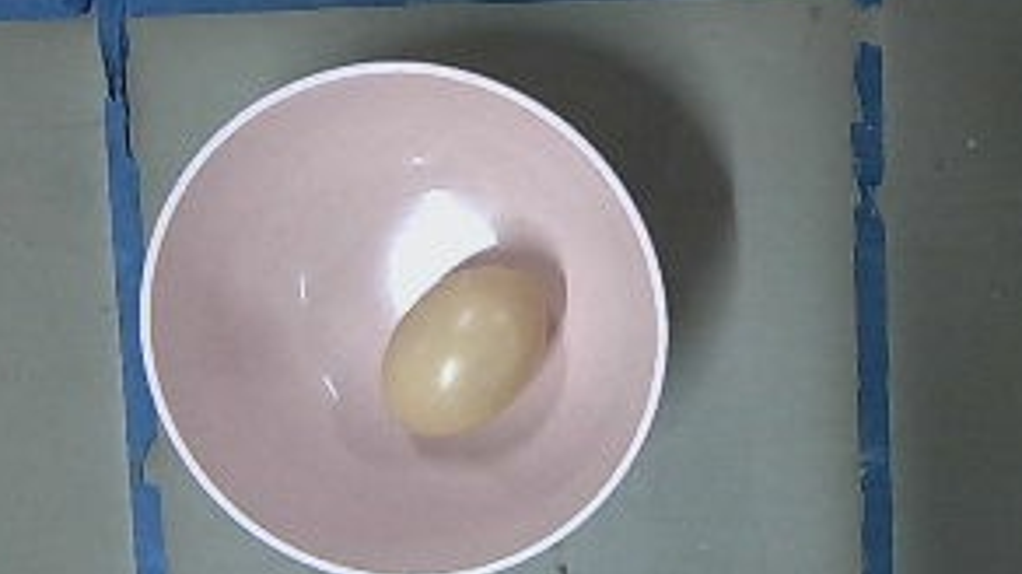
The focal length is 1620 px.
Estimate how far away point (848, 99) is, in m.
0.51
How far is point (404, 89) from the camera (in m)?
0.46
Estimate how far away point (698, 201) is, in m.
0.52
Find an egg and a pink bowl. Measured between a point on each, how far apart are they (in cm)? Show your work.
Egg: pixel (467, 348), depth ≈ 49.1 cm
Pink bowl: pixel (369, 176), depth ≈ 50.2 cm
Offset across the image ≈ 6.1 cm
Depth offset = 50.2 - 49.1 = 1.1 cm
Distance = √(offset across the image² + depth offset²) = √(6.1² + 1.1²) = 6.2 cm
